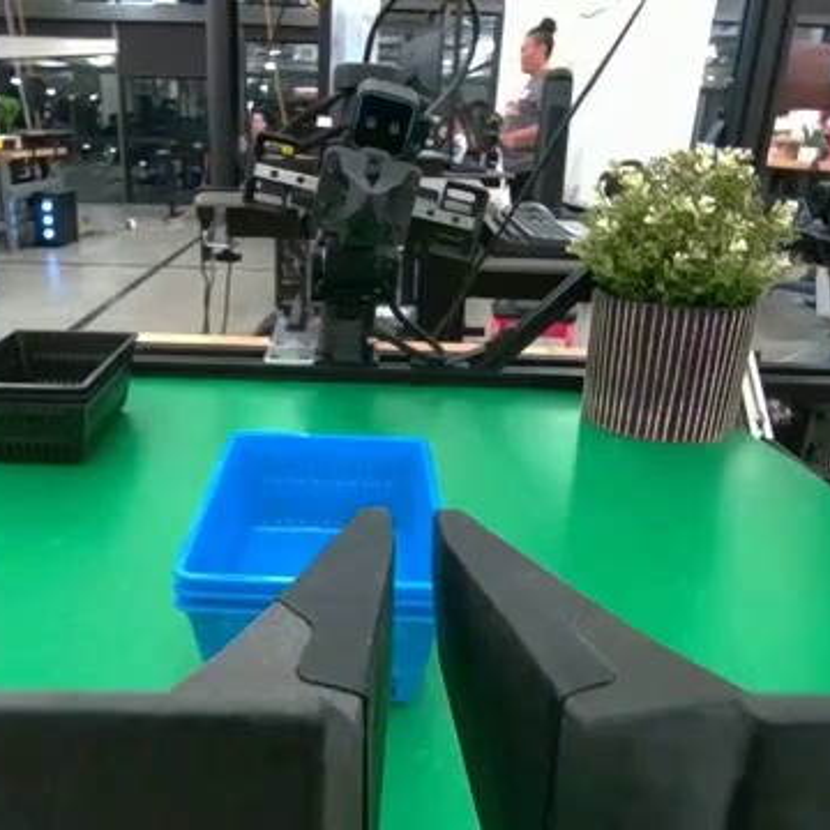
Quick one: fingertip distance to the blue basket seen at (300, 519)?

The straight-line distance between the gripper tips and the blue basket seen at (300, 519) is 33.7 centimeters.

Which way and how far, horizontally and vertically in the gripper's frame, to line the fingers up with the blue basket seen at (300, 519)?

The sideways and vertical offset from the gripper's axis to the blue basket seen at (300, 519) is 3.6 centimeters left and 15.0 centimeters down.

